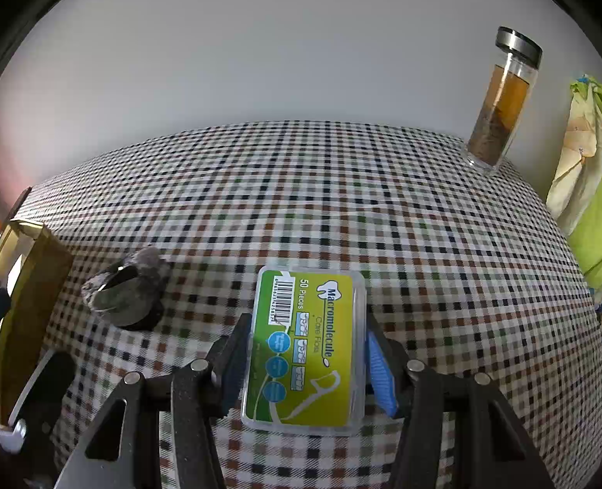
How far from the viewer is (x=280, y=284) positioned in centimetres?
10.9

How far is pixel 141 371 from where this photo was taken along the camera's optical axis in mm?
106

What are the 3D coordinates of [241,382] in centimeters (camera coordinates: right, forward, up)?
(-2.4, 8.2, -5.5)

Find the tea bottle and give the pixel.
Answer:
[505,102]

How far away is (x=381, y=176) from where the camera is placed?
218mm

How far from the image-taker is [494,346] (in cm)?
11.3

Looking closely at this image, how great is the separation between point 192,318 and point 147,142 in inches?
12.40

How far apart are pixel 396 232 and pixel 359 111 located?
21.6cm

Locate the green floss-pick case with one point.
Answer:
(306, 346)

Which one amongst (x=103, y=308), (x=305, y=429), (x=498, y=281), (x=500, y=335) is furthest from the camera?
(x=498, y=281)

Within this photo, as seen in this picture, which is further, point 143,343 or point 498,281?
point 498,281

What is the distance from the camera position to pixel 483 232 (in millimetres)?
177

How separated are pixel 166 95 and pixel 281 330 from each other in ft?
1.175

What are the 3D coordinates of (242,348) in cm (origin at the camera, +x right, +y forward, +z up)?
(-2.4, 9.0, -4.3)

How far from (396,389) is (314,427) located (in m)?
0.036

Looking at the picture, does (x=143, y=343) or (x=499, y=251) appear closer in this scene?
(x=143, y=343)

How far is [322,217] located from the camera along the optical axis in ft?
0.593

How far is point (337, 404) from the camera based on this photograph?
7.7 centimetres

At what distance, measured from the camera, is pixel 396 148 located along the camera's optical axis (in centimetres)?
25.8
